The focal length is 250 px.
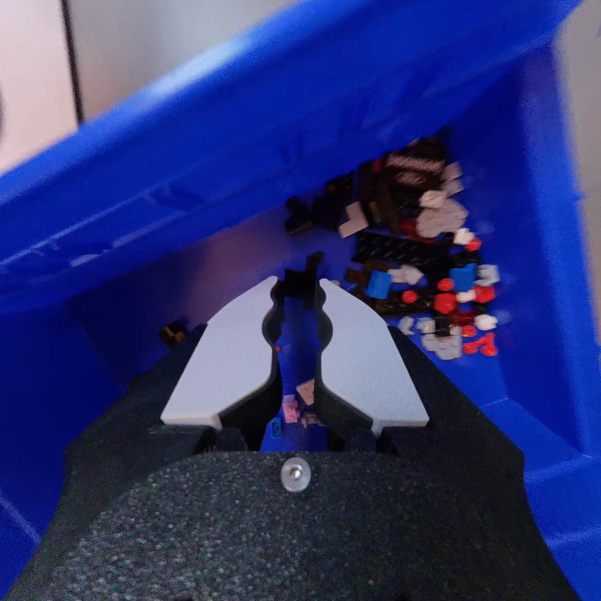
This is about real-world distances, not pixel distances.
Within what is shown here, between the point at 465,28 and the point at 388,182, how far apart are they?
0.239ft

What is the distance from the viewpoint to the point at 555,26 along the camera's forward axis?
8.5cm

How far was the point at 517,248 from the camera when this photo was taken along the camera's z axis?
0.407 ft

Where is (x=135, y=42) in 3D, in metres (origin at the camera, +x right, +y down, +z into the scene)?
(-0.090, -0.140, 0.137)

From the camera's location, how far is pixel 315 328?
0.568 ft

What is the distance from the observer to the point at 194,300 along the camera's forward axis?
0.561 ft

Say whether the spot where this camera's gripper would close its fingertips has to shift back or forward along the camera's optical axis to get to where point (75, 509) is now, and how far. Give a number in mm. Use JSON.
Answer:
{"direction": "back", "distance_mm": 97}

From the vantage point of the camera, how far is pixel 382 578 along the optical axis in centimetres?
3.8

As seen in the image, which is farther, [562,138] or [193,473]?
[562,138]

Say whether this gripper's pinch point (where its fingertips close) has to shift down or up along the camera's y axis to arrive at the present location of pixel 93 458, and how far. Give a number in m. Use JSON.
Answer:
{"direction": "down", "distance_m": 0.043}

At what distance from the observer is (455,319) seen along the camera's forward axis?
0.162m

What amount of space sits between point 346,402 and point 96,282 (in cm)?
17.2

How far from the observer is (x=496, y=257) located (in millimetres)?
139

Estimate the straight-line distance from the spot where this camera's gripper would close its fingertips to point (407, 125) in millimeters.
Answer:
91

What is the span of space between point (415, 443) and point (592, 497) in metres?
0.144

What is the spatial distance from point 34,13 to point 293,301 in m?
0.206

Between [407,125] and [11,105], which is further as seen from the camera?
[11,105]

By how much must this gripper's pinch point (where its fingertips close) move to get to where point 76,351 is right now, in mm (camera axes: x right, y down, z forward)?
(-150, 44, 27)

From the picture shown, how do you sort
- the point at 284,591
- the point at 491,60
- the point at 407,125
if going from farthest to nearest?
the point at 407,125 > the point at 491,60 > the point at 284,591

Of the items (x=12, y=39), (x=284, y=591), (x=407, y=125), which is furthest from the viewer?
(x=12, y=39)

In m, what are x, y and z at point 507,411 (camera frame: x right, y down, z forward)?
(0.140, 0.075, 0.171)

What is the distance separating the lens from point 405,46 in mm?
66

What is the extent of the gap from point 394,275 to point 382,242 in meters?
0.023

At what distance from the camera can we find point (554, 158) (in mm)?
100

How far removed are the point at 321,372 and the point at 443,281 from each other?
0.386 ft

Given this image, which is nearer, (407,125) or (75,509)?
(75,509)

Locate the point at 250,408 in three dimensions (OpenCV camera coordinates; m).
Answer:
(-0.013, 0.029, 0.067)
